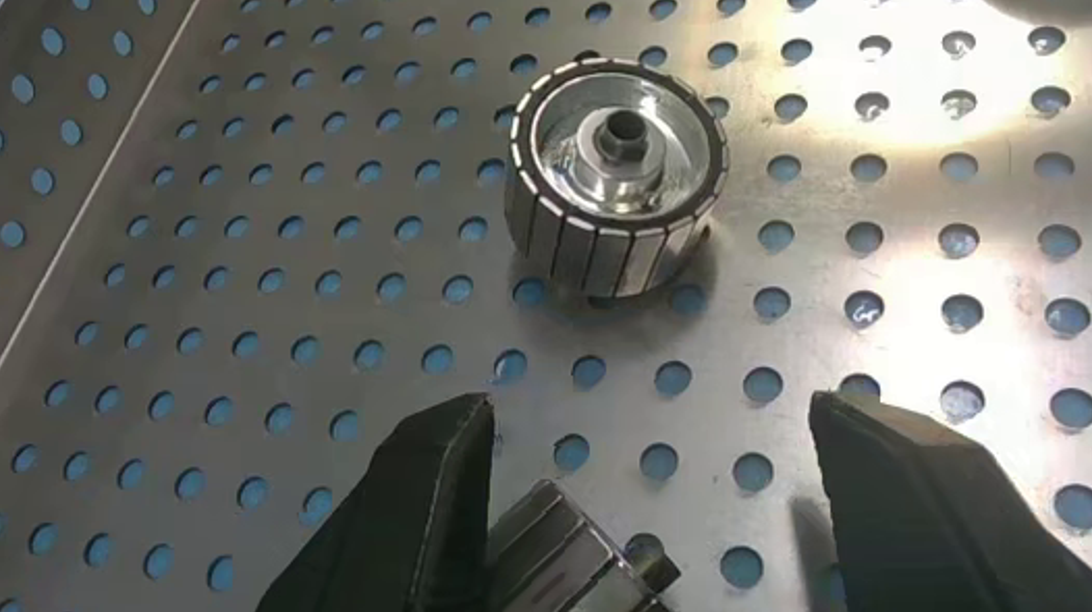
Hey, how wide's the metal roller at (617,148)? Around 3.2cm.
